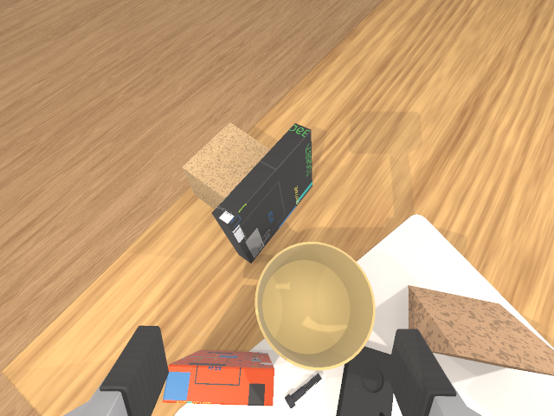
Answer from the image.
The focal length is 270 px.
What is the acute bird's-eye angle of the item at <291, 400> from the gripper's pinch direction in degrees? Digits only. 35
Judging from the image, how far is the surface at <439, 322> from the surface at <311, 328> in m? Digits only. 0.103
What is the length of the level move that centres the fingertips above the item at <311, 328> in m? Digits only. 0.046
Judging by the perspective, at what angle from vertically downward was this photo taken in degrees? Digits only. 23
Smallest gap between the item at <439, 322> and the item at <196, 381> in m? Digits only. 0.127
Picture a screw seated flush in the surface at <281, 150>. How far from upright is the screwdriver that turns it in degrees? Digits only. 14
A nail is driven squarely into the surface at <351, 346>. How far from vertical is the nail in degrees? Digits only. 84
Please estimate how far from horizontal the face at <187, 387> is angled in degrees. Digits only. 0
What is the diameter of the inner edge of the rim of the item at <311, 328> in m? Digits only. 0.091
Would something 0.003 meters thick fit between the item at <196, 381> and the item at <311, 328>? Yes.
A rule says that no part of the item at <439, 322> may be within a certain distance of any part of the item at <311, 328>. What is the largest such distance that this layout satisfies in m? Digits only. 0.049
